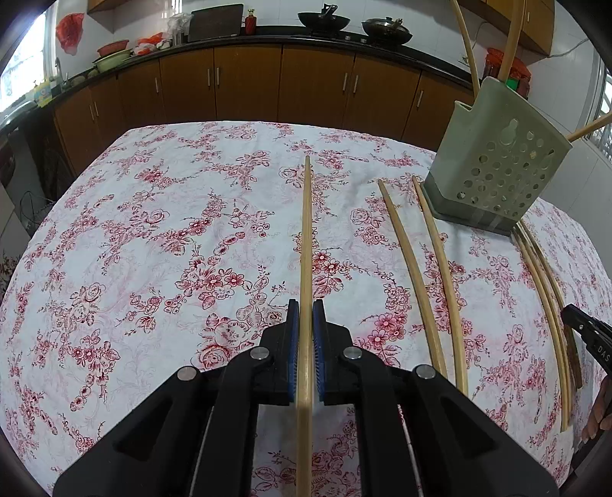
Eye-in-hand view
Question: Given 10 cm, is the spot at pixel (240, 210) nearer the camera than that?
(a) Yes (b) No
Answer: (b)

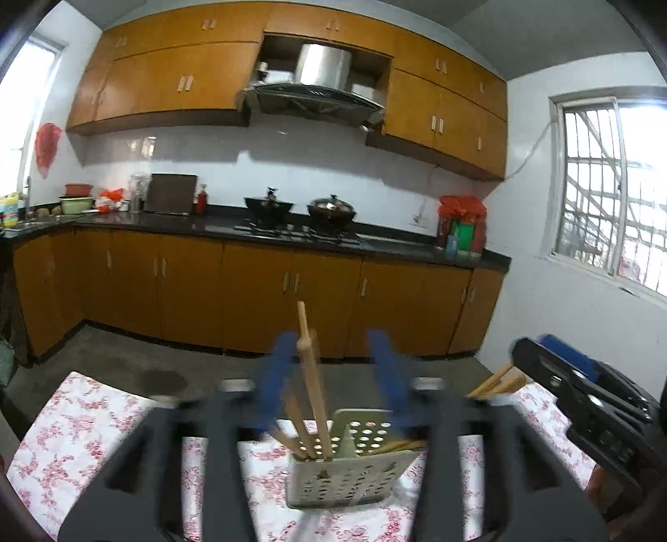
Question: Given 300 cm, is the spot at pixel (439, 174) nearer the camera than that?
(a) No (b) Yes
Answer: (b)

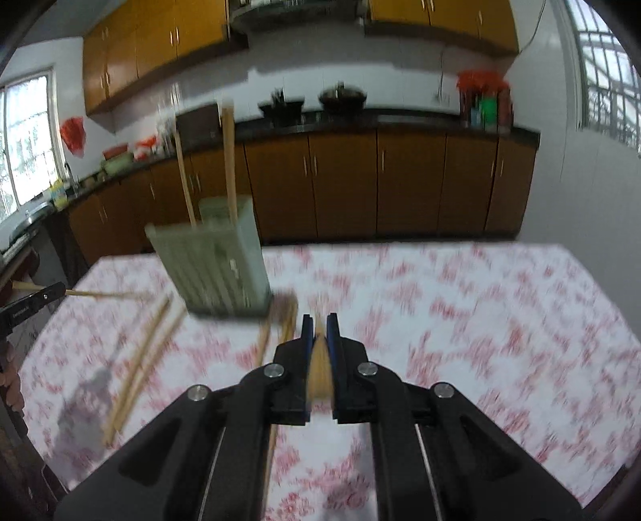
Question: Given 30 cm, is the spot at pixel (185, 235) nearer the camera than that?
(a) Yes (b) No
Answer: (a)

